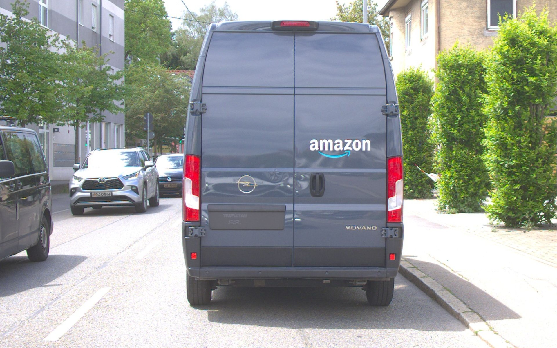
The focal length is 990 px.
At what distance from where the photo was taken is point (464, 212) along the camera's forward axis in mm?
21737

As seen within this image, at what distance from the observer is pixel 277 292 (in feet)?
31.4

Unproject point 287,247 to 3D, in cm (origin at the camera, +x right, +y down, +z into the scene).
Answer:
(9, 67, 870)

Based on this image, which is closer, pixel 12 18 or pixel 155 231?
pixel 155 231

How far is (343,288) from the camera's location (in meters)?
8.89

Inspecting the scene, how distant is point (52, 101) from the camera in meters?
32.7

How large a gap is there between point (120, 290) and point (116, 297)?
564 millimetres

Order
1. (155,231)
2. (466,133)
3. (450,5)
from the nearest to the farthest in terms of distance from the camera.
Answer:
(155,231), (466,133), (450,5)

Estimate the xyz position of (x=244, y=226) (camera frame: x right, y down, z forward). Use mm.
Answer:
(-282, 484, 8724)

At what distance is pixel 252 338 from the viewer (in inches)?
327

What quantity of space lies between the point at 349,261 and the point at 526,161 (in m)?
9.04

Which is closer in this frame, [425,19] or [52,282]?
[52,282]

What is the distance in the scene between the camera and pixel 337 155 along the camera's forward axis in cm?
867

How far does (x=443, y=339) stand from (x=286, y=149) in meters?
2.09

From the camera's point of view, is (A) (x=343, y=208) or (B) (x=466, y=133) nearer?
(A) (x=343, y=208)

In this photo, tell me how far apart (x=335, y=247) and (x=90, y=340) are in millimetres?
2240

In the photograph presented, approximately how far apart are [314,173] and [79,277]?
4.68m

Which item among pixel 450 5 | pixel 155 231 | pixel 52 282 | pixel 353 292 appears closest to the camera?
pixel 353 292

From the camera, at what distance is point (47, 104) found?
3252 centimetres

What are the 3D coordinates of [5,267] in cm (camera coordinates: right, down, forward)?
(-313, 112, 1149)

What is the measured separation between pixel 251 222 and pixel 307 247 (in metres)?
0.54

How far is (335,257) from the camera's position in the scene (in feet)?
28.7

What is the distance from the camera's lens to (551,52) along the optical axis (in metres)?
16.8
